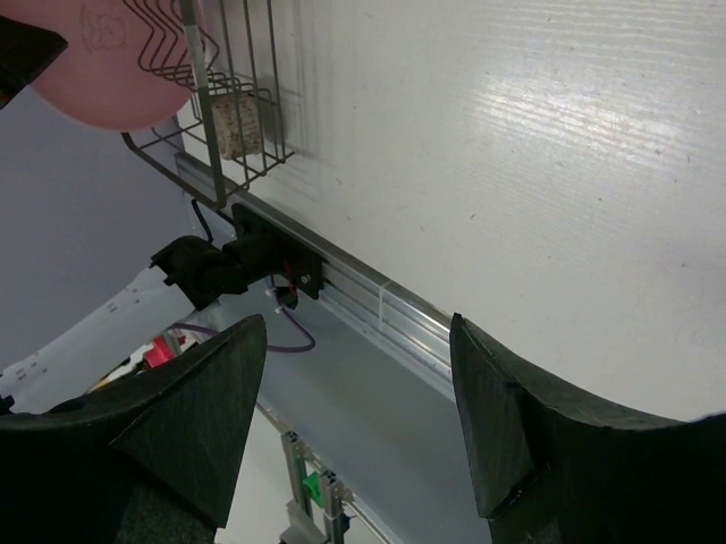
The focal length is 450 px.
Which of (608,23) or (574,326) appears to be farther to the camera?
(574,326)

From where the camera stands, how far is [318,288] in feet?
1.872

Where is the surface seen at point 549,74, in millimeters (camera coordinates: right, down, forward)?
(107, -118, 266)

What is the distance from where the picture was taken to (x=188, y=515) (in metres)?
0.089

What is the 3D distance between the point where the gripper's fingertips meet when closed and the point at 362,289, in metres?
0.358

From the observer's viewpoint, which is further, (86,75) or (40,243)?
(40,243)

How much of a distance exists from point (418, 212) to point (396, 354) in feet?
0.615

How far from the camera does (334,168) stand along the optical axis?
460 mm

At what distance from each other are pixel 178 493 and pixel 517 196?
28.8 cm

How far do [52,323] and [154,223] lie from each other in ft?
0.764

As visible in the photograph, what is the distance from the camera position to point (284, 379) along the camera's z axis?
0.831 metres

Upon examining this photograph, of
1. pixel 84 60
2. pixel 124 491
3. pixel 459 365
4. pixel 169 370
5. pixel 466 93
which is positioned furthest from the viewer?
pixel 84 60

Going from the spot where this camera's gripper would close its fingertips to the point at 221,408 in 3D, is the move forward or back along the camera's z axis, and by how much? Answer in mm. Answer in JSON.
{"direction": "back", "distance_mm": 43}

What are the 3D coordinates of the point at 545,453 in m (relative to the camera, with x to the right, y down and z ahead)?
(0.026, 0.027, 0.065)

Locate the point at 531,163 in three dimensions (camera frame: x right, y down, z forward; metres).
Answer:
(0.108, -0.071, 0.299)

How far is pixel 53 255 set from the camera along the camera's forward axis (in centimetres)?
69.5

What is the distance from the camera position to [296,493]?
1003mm

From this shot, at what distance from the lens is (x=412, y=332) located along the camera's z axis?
1.548ft

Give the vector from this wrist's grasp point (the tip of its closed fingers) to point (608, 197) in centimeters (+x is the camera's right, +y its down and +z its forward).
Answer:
(15.0, -6.2, 12.1)

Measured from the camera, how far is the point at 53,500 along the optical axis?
56 mm

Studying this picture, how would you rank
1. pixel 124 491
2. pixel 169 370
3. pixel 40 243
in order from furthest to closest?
pixel 40 243 → pixel 169 370 → pixel 124 491

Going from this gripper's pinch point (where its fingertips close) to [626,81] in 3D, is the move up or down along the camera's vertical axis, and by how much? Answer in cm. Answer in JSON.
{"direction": "up", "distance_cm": 12.1}

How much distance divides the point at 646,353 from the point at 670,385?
26 millimetres

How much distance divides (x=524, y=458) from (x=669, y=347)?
10.41 inches

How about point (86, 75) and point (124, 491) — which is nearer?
point (124, 491)

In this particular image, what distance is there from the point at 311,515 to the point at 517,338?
87.8cm

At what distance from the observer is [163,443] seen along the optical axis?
0.255ft
